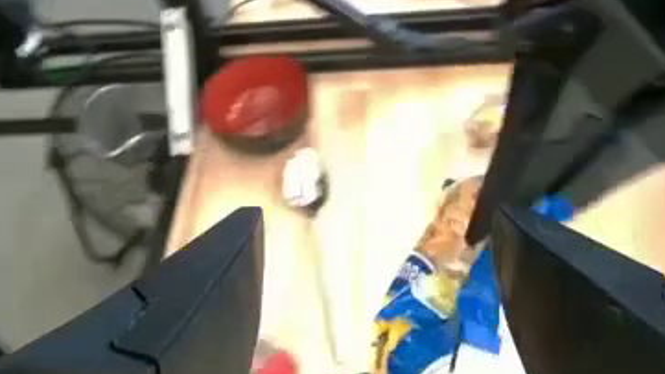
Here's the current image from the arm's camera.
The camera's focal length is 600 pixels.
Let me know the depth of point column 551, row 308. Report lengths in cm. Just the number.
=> 9
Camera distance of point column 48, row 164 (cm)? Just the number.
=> 140
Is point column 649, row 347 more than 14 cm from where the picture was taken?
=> No.
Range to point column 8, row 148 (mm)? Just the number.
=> 1857
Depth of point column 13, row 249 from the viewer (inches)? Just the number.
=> 64
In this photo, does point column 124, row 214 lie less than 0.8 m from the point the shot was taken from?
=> No.
